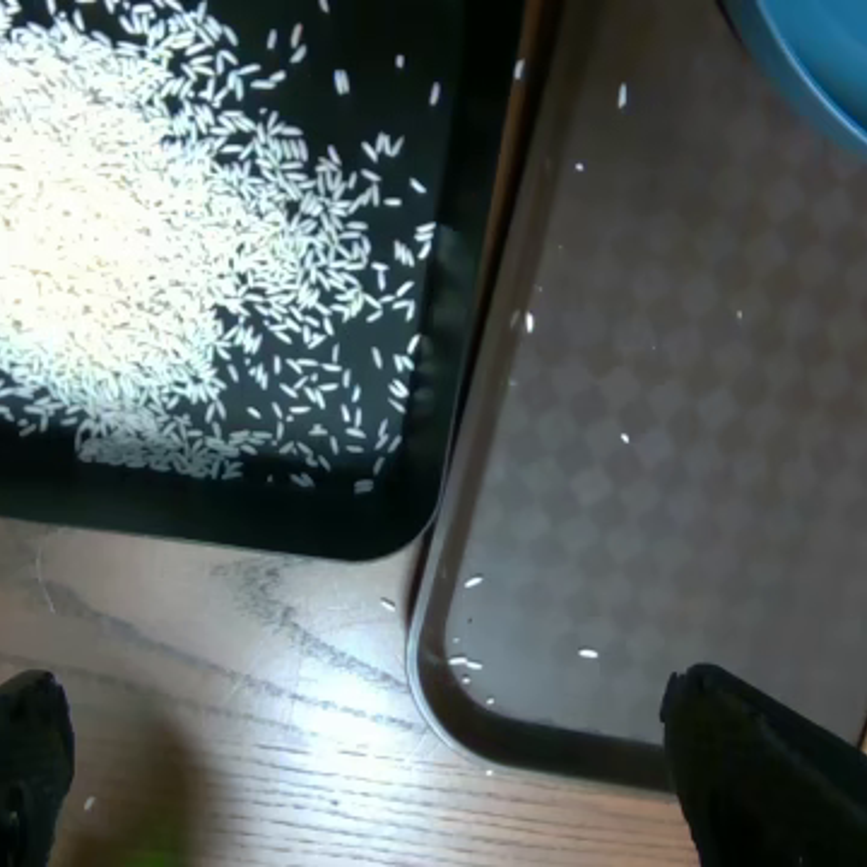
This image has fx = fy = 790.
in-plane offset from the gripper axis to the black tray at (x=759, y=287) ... 13.2 cm right, 0.3 cm up
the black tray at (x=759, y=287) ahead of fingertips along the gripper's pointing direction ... 18.3 cm
